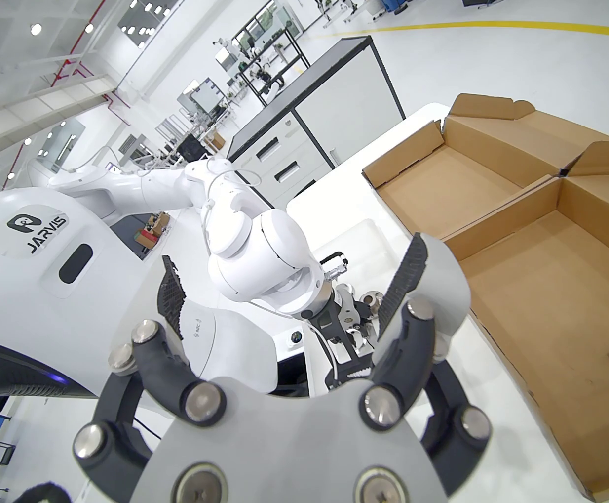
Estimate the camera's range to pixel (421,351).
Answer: I'd say 67 millimeters.
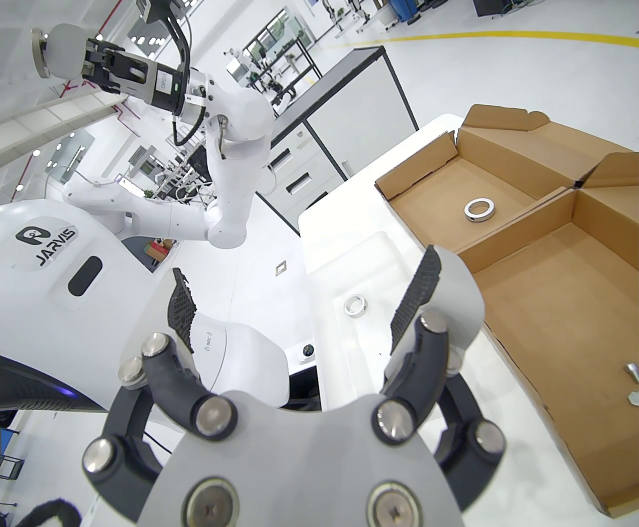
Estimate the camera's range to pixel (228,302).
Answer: I'd say 2565 millimeters.
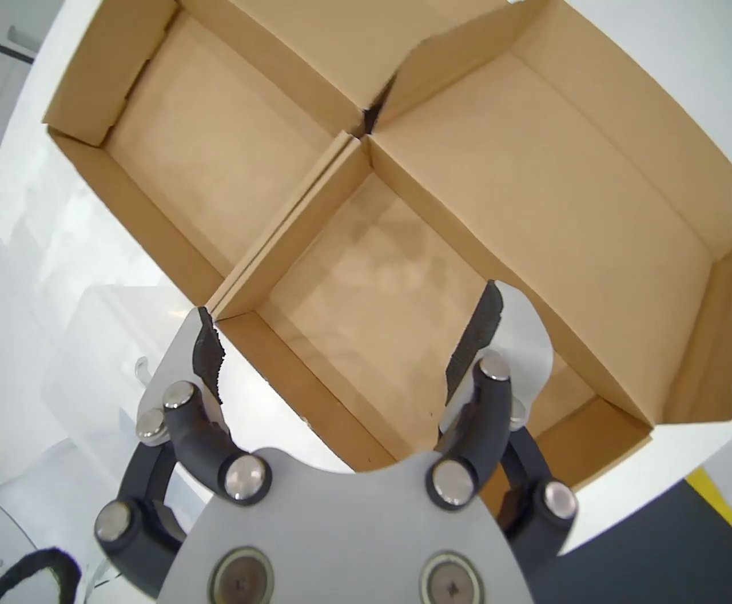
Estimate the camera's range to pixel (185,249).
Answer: I'd say 314 millimeters.
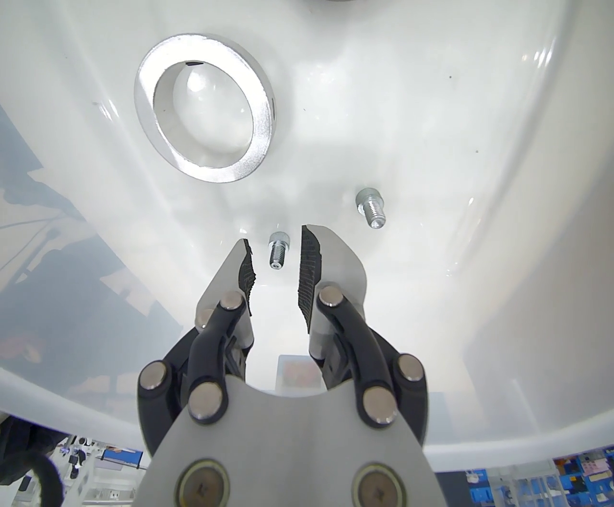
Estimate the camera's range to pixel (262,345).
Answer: I'd say 245 millimeters.
